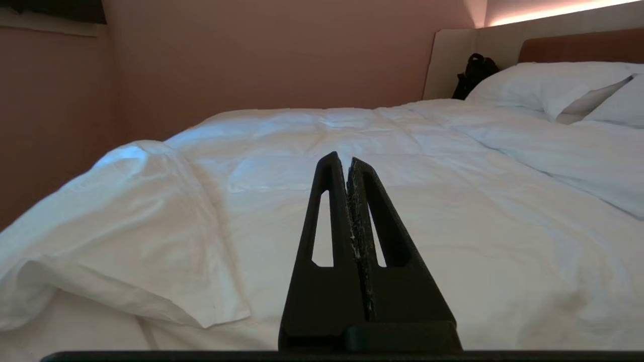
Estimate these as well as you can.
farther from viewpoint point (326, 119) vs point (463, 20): point (463, 20)
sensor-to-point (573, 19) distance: 1.8 metres
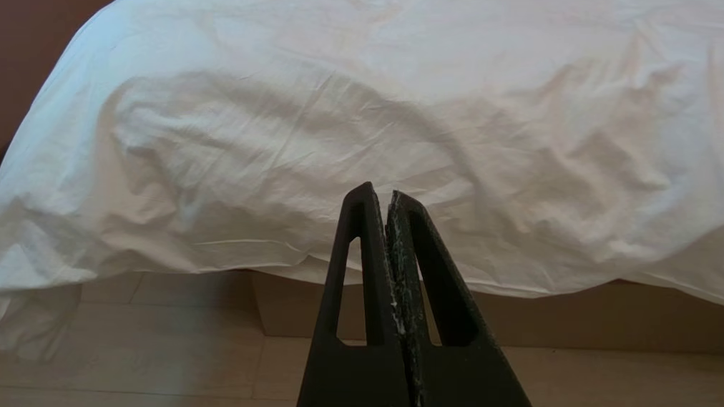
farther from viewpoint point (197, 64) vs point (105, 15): point (105, 15)
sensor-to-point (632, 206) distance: 0.5 metres
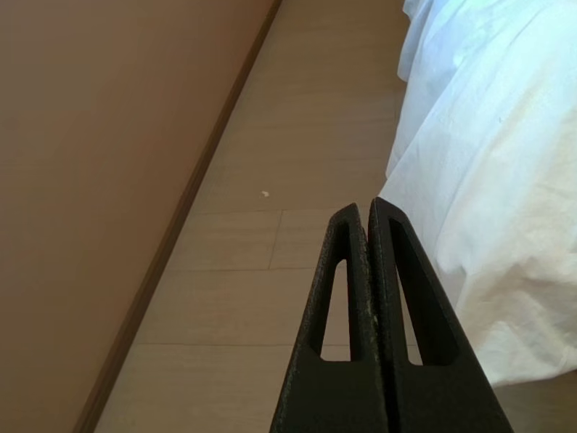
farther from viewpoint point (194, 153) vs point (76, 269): point (194, 153)
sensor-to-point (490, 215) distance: 0.4 metres
